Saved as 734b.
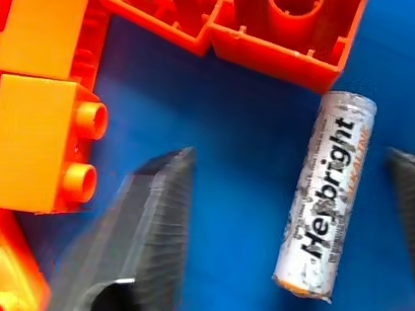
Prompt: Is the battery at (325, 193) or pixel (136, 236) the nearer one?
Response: pixel (136, 236)

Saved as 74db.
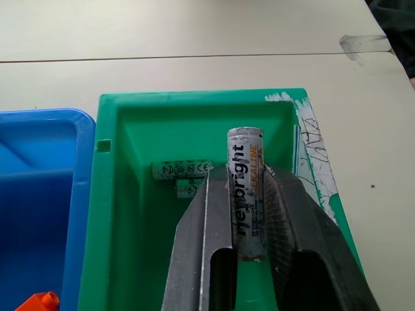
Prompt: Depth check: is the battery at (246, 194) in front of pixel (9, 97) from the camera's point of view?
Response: yes

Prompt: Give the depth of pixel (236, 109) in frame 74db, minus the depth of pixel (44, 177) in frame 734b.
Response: 4.6 centimetres

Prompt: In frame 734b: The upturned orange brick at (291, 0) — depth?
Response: approximately 10.4 centimetres

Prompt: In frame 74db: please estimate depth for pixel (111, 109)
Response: approximately 13.5 centimetres

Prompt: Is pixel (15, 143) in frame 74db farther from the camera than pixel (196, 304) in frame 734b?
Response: yes

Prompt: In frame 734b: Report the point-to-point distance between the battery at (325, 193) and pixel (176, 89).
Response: approximately 5.2 centimetres

